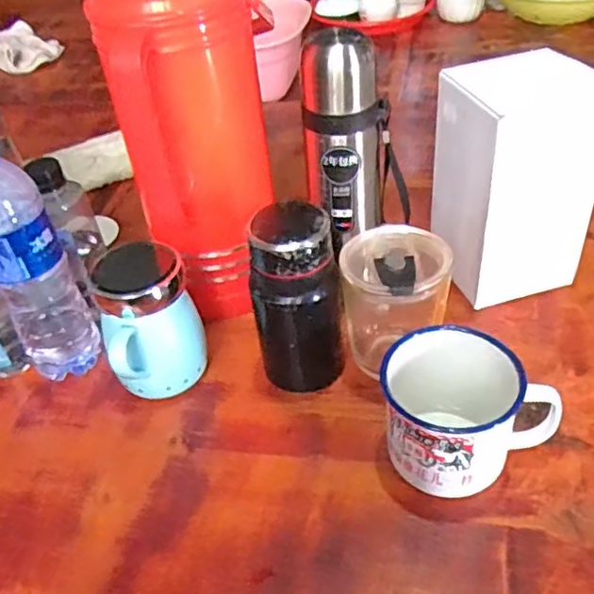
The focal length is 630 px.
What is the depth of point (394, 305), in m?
0.489
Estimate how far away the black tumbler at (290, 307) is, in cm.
52.0
